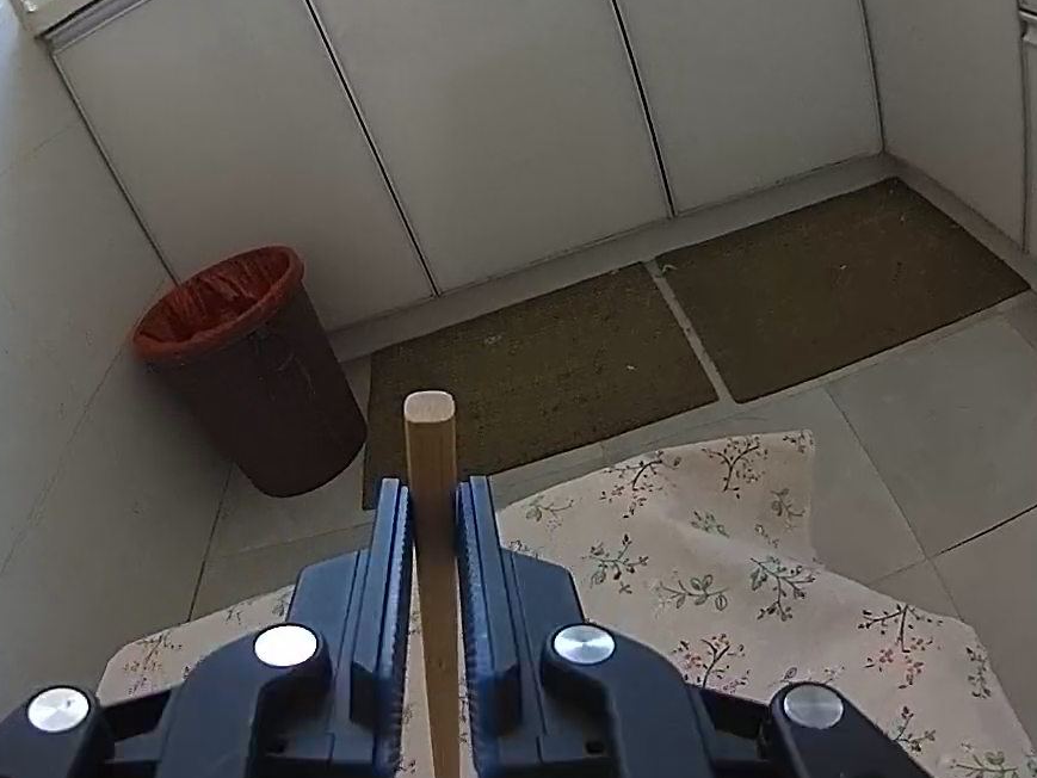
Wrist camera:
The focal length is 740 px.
Suppose two grippers wait at opposite side edges of the image. Which one, right or left, has the longer reach to the brown bin @ (259,371)?
(A) left (B) right
(B) right
Which half of the photo could be discarded by mistake without losing the brown bin @ (259,371), right or left?
(A) right (B) left
(A) right
